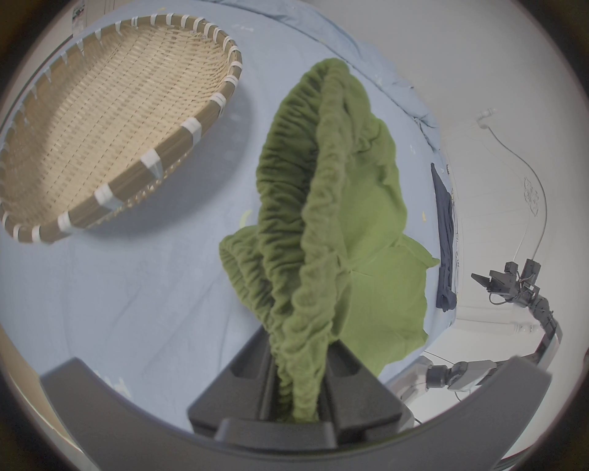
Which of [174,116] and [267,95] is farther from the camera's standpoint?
[267,95]

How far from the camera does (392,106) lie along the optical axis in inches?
16.74

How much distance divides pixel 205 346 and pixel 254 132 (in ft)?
0.784

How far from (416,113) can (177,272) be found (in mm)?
1003

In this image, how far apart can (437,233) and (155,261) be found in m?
0.754

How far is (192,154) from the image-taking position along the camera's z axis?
0.433 feet

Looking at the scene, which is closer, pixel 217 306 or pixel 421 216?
pixel 217 306

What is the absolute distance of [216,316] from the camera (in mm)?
131

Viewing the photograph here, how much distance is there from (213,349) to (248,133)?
9.30 inches

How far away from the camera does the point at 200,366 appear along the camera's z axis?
0.115 meters

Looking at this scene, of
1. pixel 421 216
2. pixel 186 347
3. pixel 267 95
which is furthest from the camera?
pixel 421 216

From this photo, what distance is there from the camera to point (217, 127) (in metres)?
0.145

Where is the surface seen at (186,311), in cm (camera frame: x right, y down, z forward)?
(-9.8, 6.9, 11.9)

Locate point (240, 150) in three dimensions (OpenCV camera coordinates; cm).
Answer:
(-5.9, -9.3, 15.6)

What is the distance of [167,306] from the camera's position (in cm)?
11.1

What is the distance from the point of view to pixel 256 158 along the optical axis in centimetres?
16.5

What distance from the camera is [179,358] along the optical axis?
10.7 cm

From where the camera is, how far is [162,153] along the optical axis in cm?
6.5

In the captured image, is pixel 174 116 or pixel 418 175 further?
pixel 418 175

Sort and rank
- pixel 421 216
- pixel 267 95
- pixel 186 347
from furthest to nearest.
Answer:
pixel 421 216 → pixel 267 95 → pixel 186 347

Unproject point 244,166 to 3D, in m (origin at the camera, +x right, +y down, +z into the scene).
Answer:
(-0.053, -0.073, 0.158)

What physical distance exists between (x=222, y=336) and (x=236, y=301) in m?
0.040

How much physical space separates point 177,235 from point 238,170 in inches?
3.47
